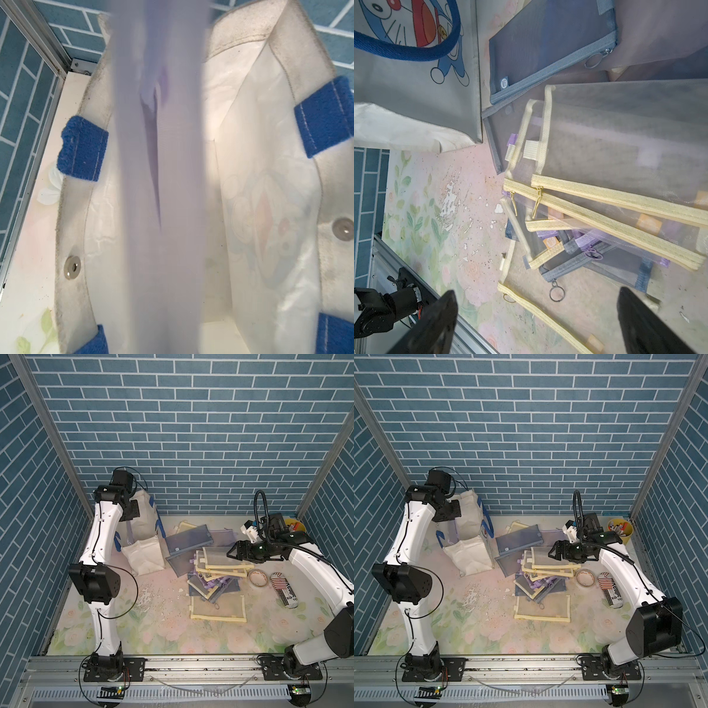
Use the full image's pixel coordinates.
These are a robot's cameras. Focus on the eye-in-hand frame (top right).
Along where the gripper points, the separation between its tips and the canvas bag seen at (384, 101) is 0.223 metres.
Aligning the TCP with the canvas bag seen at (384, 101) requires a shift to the left.
